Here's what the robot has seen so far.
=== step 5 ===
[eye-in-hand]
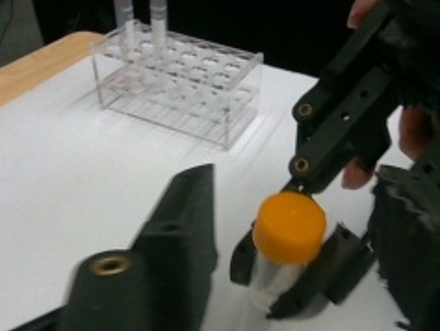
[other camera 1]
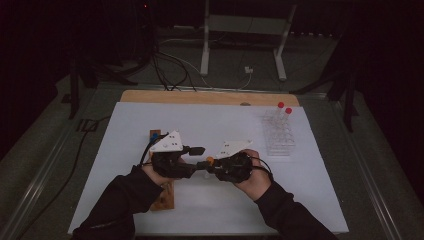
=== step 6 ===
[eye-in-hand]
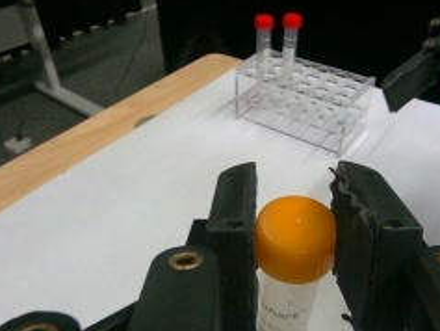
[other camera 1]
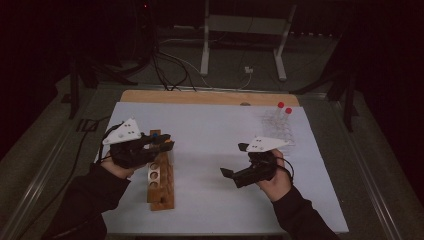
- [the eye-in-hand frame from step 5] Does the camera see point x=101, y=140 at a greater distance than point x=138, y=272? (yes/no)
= yes
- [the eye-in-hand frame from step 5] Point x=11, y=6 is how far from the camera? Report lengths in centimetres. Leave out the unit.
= 225.0
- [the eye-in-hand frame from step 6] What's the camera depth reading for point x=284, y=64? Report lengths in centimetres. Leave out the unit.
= 50.2
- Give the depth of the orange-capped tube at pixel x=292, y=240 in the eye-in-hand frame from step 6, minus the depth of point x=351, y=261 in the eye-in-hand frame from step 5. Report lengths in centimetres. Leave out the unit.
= -4.1
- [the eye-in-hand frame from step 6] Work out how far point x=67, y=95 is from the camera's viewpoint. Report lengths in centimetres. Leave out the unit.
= 183.4
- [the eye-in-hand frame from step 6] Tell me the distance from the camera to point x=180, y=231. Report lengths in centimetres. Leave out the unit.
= 39.4
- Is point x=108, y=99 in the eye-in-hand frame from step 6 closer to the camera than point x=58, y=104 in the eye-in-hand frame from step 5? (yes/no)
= no
